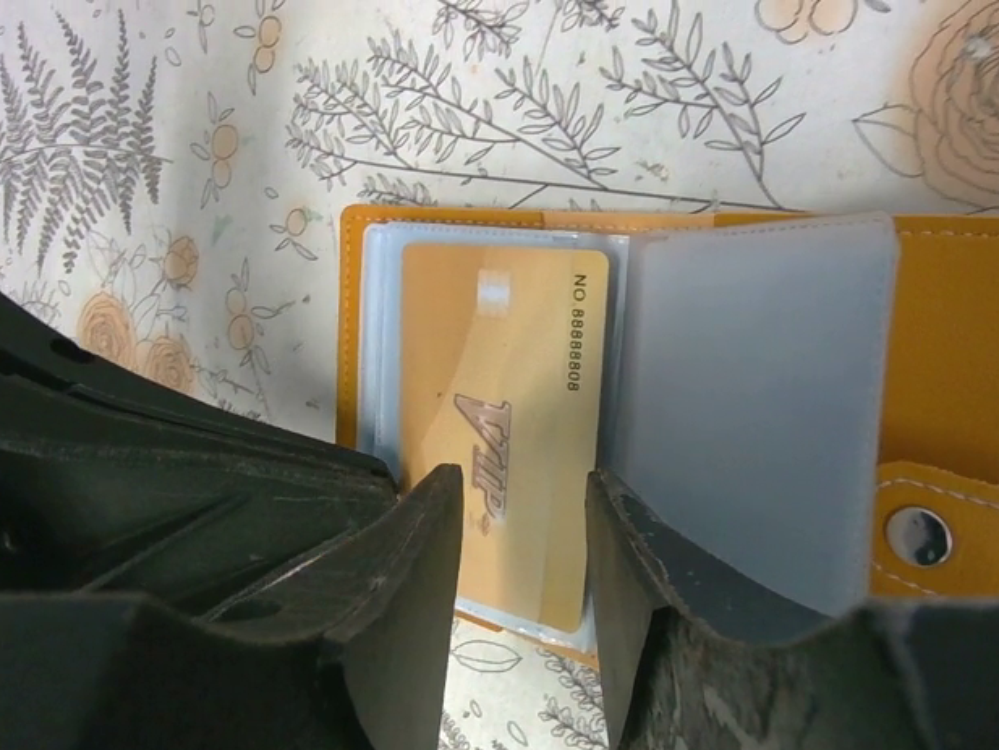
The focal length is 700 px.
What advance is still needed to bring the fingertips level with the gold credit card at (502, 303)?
Approx. 3.0 cm
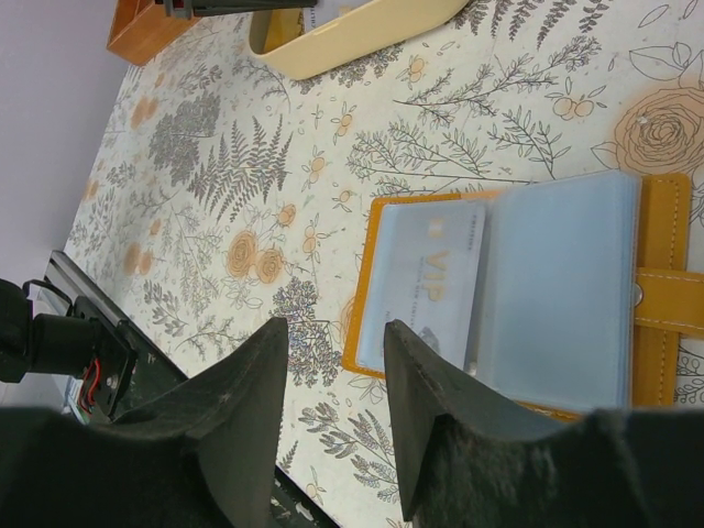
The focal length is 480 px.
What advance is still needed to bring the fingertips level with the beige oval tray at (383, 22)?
Approx. 22.1 cm
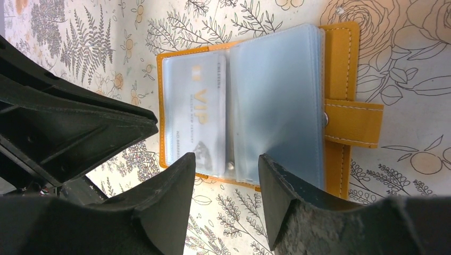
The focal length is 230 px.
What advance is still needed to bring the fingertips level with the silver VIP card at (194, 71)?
Approx. 6.6 cm
